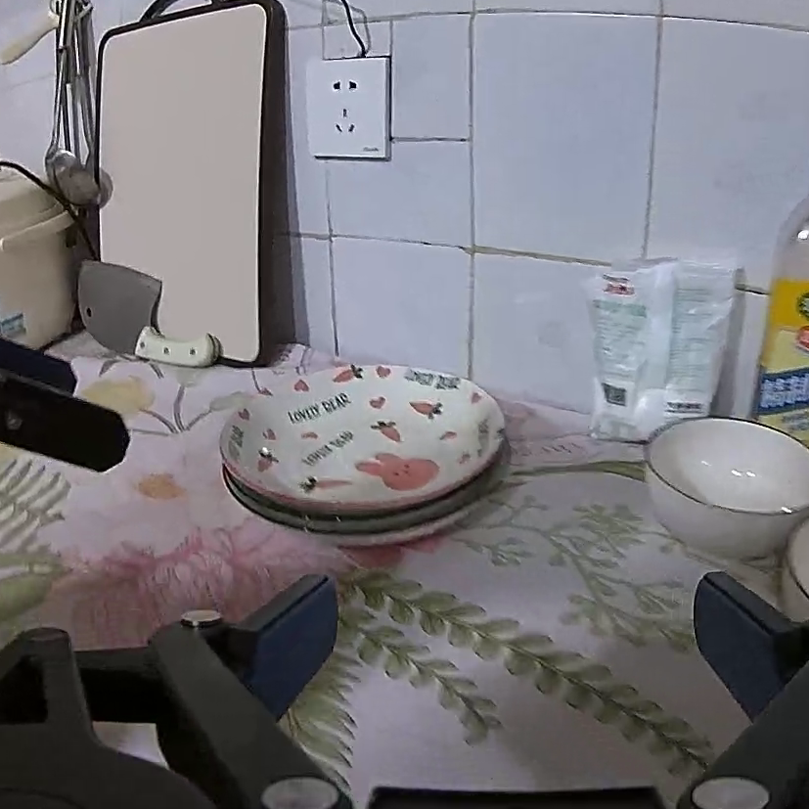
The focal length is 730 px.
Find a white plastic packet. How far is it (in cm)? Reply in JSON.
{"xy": [658, 316], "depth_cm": 54.2}
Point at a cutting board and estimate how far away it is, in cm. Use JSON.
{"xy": [185, 82], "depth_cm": 62.7}
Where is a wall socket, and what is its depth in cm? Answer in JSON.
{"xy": [348, 91], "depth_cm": 58.8}
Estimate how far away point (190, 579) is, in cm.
42.2
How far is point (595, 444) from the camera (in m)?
0.583
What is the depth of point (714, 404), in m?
0.571
